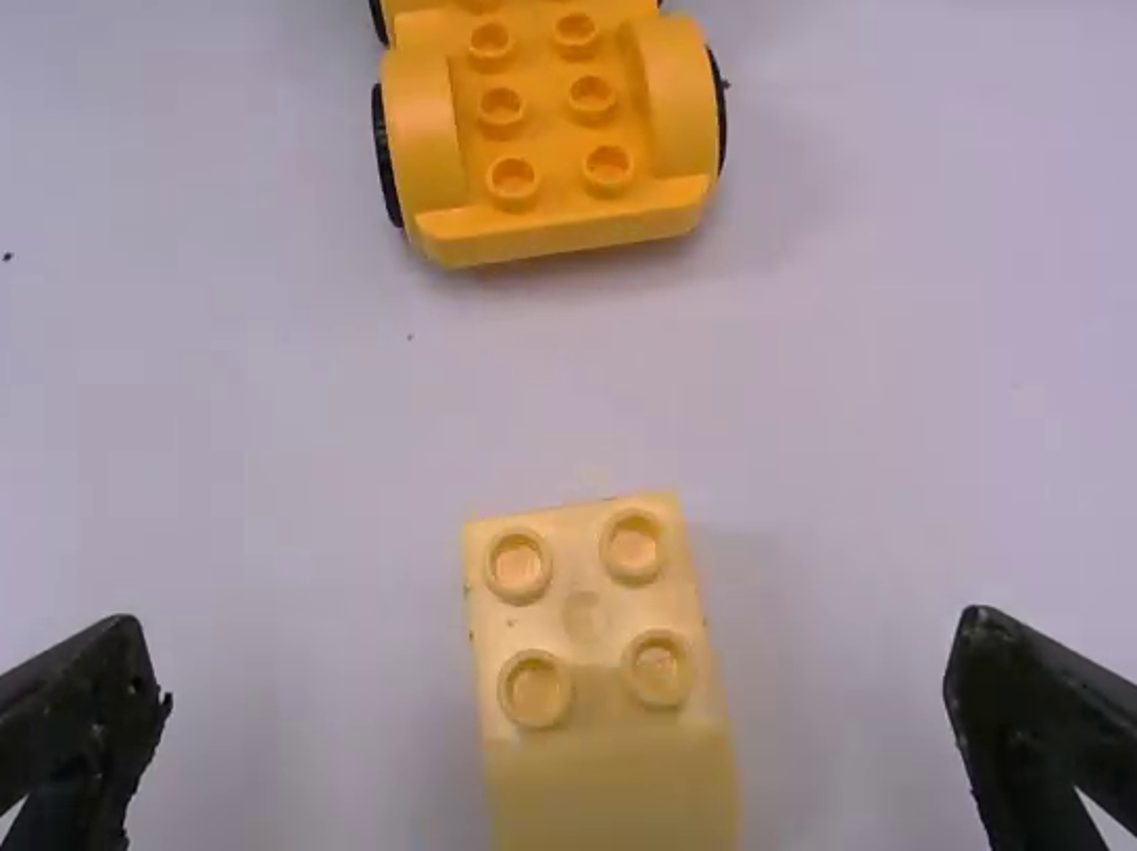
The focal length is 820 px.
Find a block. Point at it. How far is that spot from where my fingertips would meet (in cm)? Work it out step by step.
Where the fingertips would meet: at (553, 660), depth ≈ 9.5 cm
Block: at (597, 678), depth ≈ 10.4 cm
Ahead = object depth − fingertip depth = 10.4 − 9.5 = 0.9 cm
Right of the fingertips ≈ 0.6 cm
Down from the fingertips ≈ 0.6 cm
Total distance = √(ahead² + right² + down²) = √(0.9² + 0.6² + 0.6²) = 1.2 cm
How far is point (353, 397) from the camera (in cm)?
14.5
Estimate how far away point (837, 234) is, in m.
0.158
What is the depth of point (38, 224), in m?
0.163
